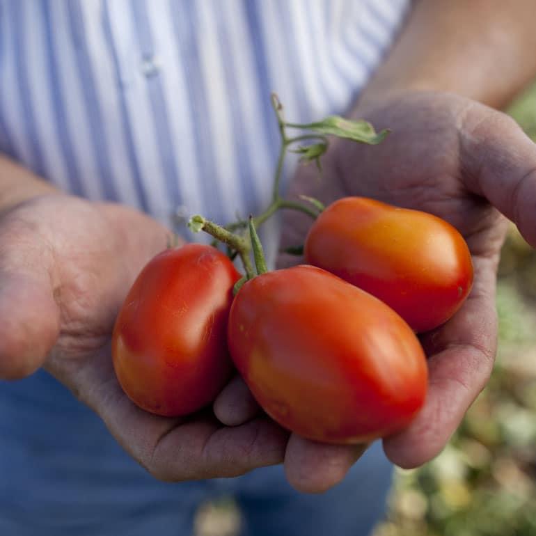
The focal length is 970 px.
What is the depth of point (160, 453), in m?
0.329
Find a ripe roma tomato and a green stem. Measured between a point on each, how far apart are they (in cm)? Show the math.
Ripe roma tomato: pixel (326, 356), depth ≈ 30.1 cm
Green stem: pixel (225, 239), depth ≈ 35.6 cm
Offset in the image plane ≈ 5.1 cm
Depth offset = 35.6 - 30.1 = 5.5 cm
Distance = √(offset in the image plane² + depth offset²) = √(5.1² + 5.5²) = 7.5 cm
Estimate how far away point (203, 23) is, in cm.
42.1
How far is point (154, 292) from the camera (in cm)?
34.0
